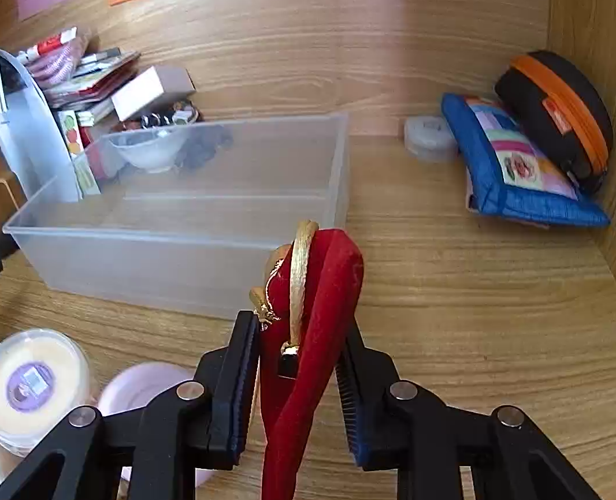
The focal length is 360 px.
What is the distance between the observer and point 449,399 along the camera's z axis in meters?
0.175

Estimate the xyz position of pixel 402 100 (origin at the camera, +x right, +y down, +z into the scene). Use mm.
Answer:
(111, -171, 379)

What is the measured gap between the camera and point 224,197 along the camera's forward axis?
33.7 cm

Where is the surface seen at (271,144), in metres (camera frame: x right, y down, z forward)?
(-0.031, -0.092, 0.302)

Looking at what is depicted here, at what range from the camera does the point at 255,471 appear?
0.505ft

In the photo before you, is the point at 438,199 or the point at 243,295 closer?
the point at 243,295

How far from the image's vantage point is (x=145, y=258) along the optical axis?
0.640ft

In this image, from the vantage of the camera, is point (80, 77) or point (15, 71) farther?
point (80, 77)

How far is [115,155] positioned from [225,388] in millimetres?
352

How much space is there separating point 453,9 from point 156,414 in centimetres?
41.5

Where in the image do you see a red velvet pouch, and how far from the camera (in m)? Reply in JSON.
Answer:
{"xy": [310, 361], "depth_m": 0.079}

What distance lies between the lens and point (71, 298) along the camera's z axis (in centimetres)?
24.9

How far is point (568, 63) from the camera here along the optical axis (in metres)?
0.211

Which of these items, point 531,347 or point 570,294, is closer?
point 531,347

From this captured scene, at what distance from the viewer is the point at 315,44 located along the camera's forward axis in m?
0.348

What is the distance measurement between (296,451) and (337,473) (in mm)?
92

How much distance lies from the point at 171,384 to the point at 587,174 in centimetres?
31.4

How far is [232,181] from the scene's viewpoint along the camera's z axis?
0.334 m
